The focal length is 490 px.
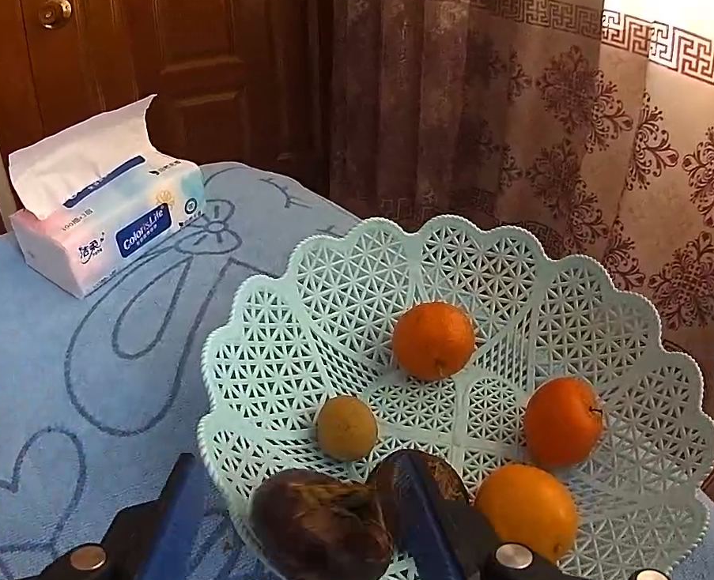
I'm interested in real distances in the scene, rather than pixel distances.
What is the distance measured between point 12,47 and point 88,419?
1026mm

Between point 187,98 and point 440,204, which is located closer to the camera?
point 440,204

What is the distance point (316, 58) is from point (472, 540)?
115.8 centimetres

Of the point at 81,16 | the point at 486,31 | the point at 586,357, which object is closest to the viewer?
the point at 586,357

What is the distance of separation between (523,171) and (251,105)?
0.644 m

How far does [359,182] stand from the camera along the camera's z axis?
3.103ft

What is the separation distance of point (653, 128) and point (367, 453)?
0.479 metres

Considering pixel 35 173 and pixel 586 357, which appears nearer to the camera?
pixel 586 357

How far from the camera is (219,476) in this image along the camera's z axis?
13.9 centimetres

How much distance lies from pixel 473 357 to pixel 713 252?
0.473 meters

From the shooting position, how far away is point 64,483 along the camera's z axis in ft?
0.585

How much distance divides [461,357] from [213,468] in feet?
0.435

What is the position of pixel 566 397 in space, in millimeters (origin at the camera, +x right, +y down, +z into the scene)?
(92, 44, 193)

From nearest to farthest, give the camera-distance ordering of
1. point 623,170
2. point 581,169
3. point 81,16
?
point 623,170
point 581,169
point 81,16

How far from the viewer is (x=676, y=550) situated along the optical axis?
0.400 ft

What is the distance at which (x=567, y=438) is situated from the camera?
187 millimetres

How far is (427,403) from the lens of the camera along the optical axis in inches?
9.13

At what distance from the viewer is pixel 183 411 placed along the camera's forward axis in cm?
21.9

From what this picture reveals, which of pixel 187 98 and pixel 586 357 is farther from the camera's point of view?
pixel 187 98

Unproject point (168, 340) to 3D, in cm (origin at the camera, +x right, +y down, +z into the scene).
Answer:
(-10.5, 2.7, 25.6)

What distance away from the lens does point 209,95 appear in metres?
1.024

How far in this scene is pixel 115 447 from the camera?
198 millimetres

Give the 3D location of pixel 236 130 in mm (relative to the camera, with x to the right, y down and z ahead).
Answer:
(-279, -386, 1096)
